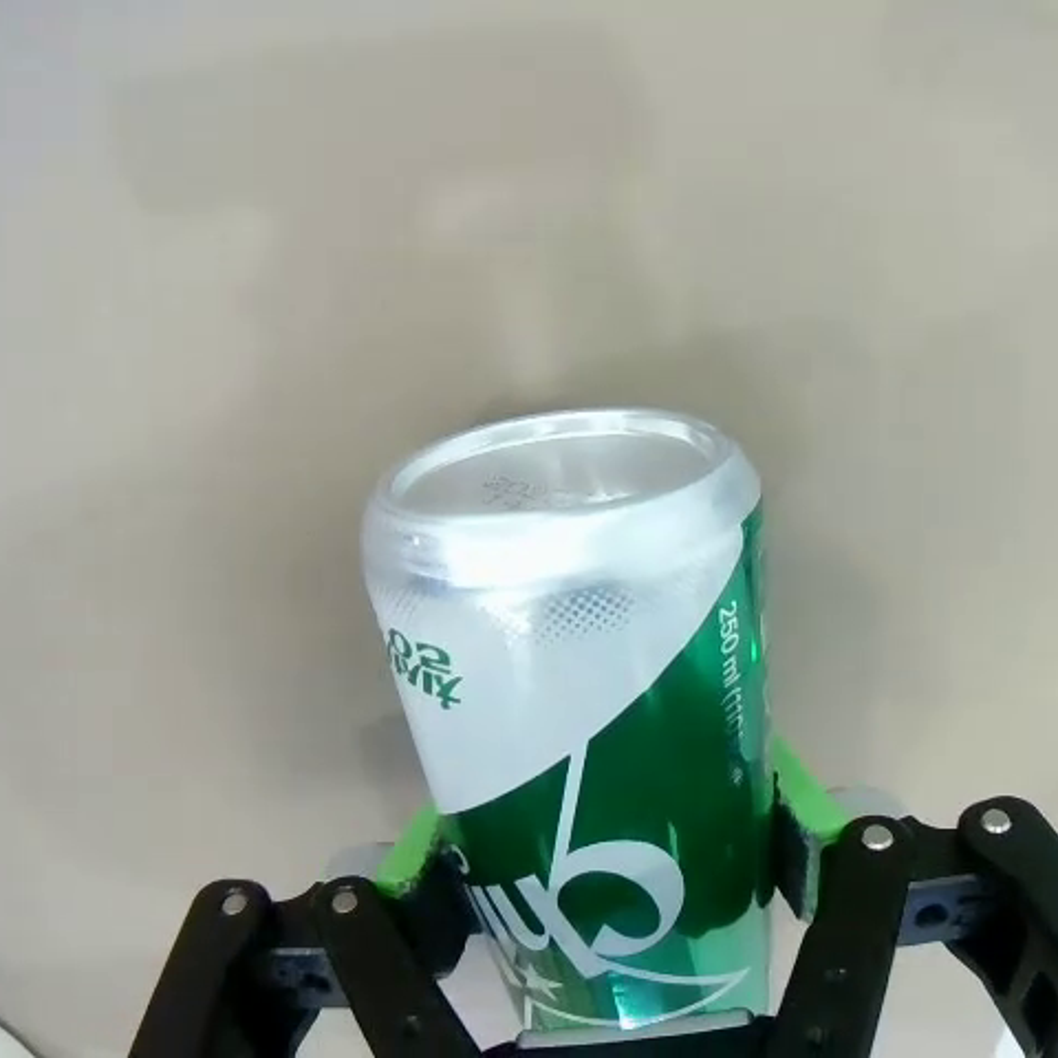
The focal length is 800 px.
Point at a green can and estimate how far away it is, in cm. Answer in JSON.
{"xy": [574, 728], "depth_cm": 8.8}
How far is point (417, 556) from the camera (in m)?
0.084
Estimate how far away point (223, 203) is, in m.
0.096
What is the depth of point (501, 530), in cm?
8.2
